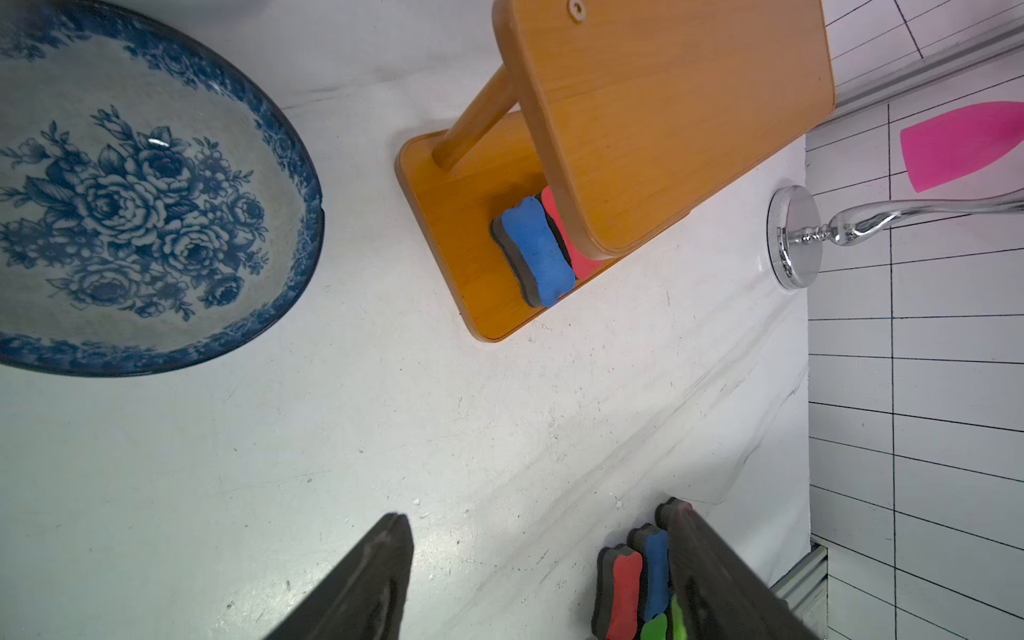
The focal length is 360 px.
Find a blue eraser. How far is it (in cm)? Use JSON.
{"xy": [520, 230], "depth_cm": 24.5}
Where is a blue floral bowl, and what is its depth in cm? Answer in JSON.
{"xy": [161, 216], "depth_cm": 16.2}
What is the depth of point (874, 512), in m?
0.58
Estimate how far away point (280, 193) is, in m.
0.17
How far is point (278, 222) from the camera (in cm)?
17.4
